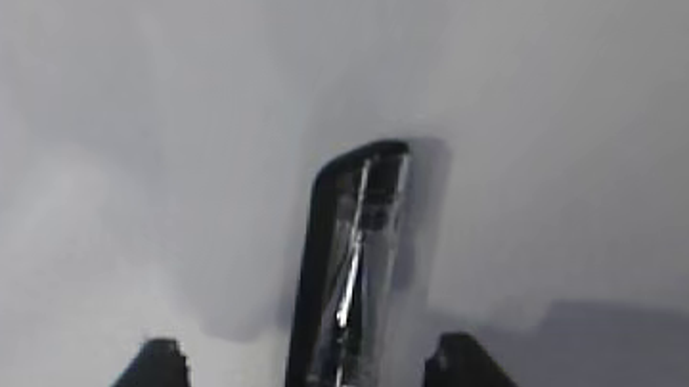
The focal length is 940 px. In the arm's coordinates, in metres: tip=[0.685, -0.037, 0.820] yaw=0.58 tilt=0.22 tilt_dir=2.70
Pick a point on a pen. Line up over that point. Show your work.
Pen: at (341, 376)
Going straight down, the gripper lands at: (312, 315)
Error right in the image ≈ 0.005 m
Error up in the image ≈ -0.008 m
Image right, in the arm's axes = (cos(yaw), sin(yaw)) = (cos(0.58), sin(0.58)) = (0.836, 0.548)
Image up, in the arm's axes = (-sin(yaw), cos(yaw)) = (-0.548, 0.836)
Move = error right * image right + error up * image up = 0.005 * (0.836, 0.548) + (-0.008) * (-0.548, 0.836) = (0.009, -0.004) m
Goal = tip + move = (0.685, -0.037) + (0.009, -0.004) = (0.694, -0.041) m
Length of the move = sqrt(0.009^2 + (-0.004)^2) = 0.010 m
Already lined up (within 0.02 m)? 0.010 < 0.02, so yes
